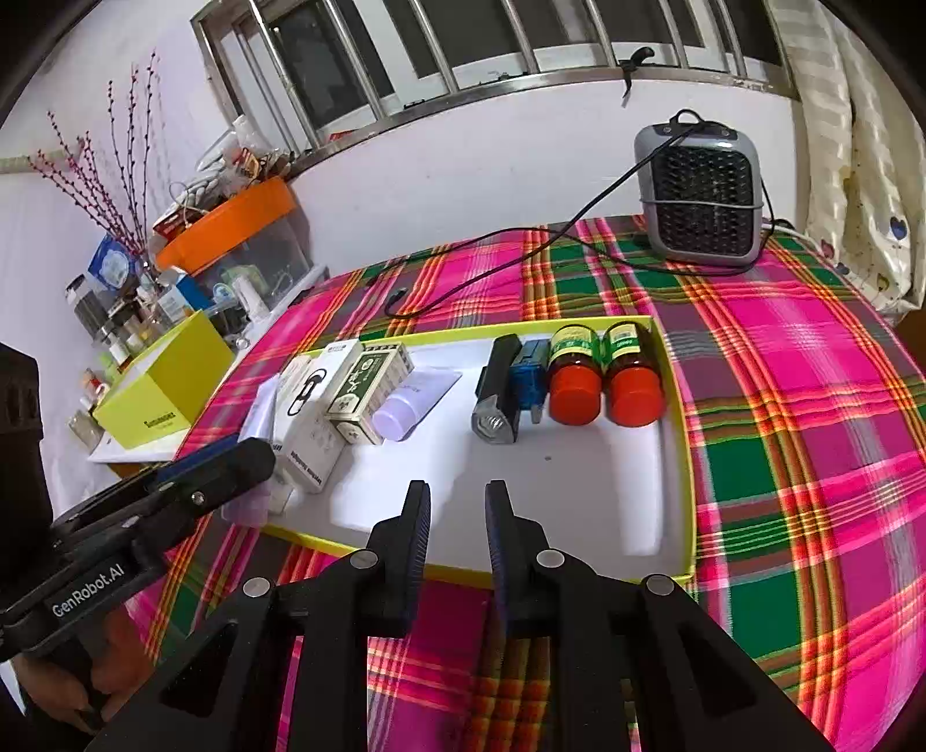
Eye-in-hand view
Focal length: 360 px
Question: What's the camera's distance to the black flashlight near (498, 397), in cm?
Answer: Roughly 18.1 centimetres.

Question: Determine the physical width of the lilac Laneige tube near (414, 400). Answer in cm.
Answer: I'd estimate 2.5 centimetres.

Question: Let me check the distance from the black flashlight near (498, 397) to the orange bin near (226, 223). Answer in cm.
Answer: Around 54.2 centimetres, point to point.

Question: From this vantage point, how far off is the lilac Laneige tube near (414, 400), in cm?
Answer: The depth is 21.4 centimetres.

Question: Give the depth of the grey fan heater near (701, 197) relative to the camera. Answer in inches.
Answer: Its depth is about 8.5 inches.

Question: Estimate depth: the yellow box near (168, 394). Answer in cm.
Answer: I'd estimate 33.2 centimetres.

